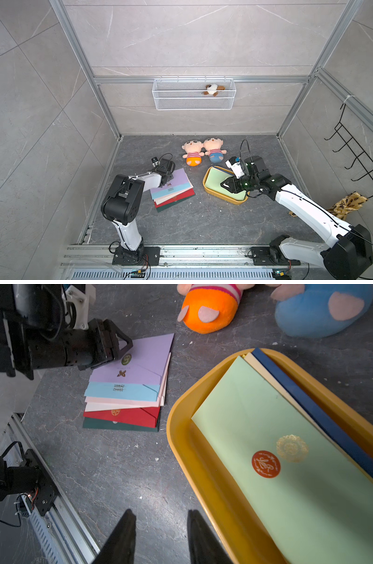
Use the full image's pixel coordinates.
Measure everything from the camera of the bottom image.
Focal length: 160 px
| sideways alignment to the pale green envelope at <251, 411> | right by 0.101 m |
| the storage box at <180, 455> side-to-side offset relative to the gripper | right by 0.021 m |
| EE vertical move in image to aim at the pale green envelope at <251, 411> | up |
| end effector advance needed to reach the storage box at <180, 455> | 0.107 m |
| camera-to-pale green envelope at <251, 411> distance | 0.185 m |
